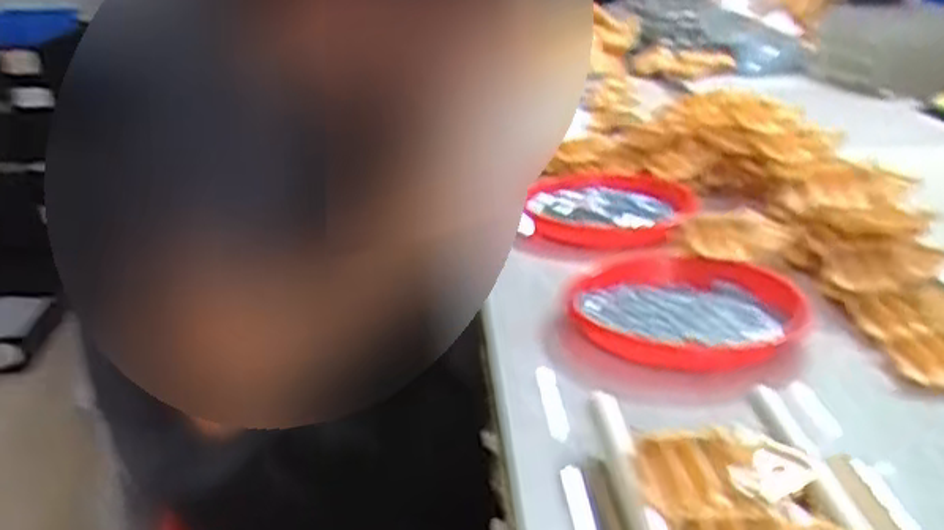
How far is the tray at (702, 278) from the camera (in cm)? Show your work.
Edges: (566, 296), (808, 327)
Actual size ≈ 21.1 cm
Size in pixels = √((808 - 566)² + (327 - 296)²) = 244 px
Focal length ≈ 960 px
Depth = focal length · actual size / size in pixels = 960 · 21.1 / 244 = 83.0 cm
